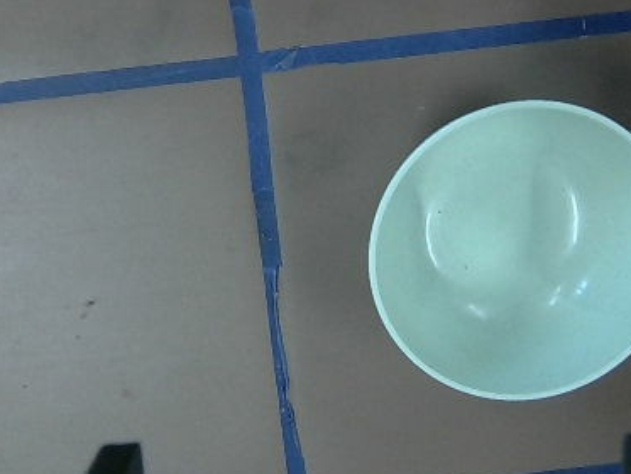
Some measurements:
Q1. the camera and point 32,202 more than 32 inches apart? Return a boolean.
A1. false

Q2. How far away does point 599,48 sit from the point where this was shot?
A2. 14.5 inches

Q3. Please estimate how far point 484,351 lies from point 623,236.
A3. 3.3 inches

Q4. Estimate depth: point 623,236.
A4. 14.3 inches

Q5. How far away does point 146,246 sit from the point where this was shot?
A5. 15.4 inches

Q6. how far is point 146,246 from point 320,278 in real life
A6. 3.5 inches

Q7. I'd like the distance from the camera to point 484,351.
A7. 14.9 inches

